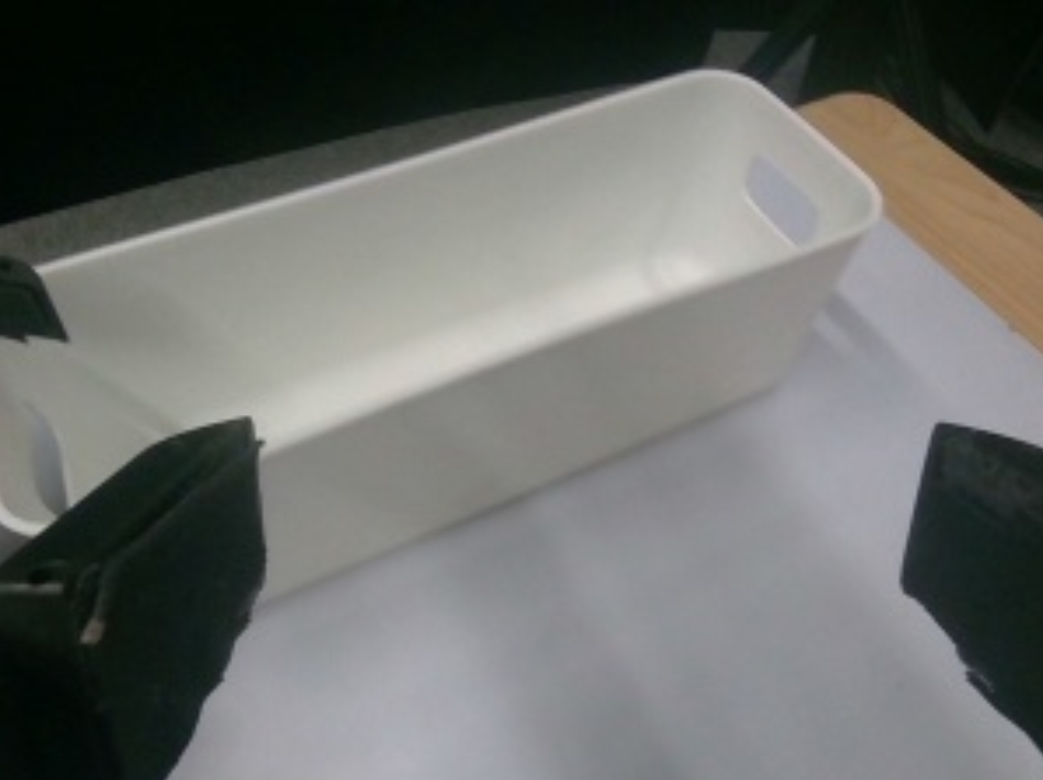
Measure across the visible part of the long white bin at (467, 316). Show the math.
True size ~ 12.3 cm
Edge pixels: (378, 169), (480, 507)
Size in pixels = sqrt((480 - 378)**2 + (507 - 169)**2) = 353 px
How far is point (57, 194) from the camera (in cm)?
118.5
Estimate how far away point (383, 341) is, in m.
0.32
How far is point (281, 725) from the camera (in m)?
0.25
